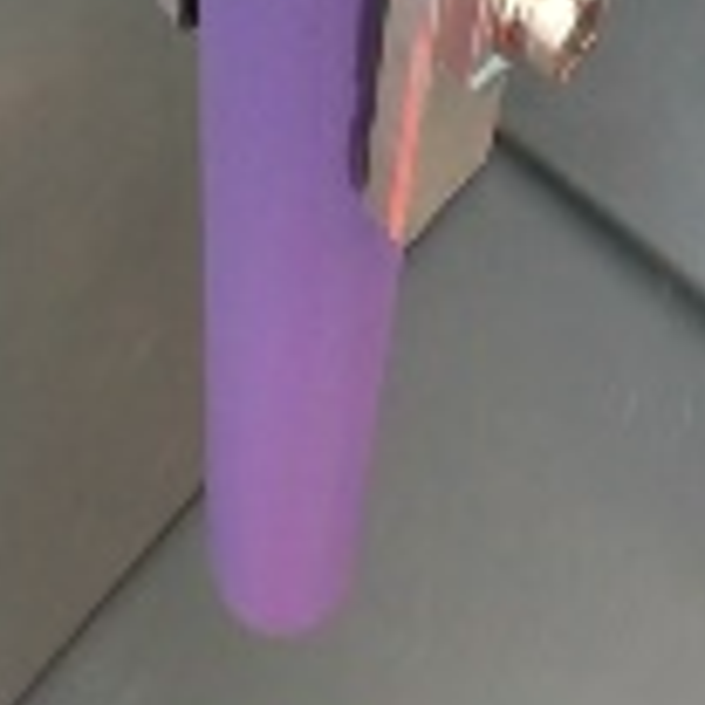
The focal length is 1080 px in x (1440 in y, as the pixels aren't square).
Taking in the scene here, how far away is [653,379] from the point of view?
0.487 metres

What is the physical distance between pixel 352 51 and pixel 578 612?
32.1 cm

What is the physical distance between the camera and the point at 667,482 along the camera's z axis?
0.464 meters

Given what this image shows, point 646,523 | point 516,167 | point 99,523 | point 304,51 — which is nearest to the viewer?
point 304,51

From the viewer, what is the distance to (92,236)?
0.401 meters

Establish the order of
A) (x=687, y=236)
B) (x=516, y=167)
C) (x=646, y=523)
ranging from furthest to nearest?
(x=516, y=167)
(x=687, y=236)
(x=646, y=523)

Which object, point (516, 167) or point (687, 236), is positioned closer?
point (687, 236)

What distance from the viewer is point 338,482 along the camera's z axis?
20.5cm

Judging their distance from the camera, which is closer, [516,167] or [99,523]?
[99,523]

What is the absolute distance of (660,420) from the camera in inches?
18.78

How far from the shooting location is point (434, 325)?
0.490 metres

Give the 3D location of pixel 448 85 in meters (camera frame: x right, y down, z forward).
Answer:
(0.011, -0.024, 0.129)

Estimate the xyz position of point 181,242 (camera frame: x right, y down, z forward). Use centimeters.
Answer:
(-6.9, -3.3, 42.5)

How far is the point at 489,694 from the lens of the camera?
41.5 centimetres

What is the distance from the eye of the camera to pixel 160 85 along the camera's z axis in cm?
41.6

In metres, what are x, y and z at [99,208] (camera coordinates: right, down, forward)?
(-0.097, -0.041, 0.402)

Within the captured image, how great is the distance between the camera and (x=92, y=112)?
39.9 cm

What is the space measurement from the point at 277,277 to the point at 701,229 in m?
0.370

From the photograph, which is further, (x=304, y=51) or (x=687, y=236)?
(x=687, y=236)

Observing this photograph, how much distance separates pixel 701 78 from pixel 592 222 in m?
0.069

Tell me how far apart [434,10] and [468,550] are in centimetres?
33.5

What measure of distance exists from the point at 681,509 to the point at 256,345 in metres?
0.318

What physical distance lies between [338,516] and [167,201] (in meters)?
0.229
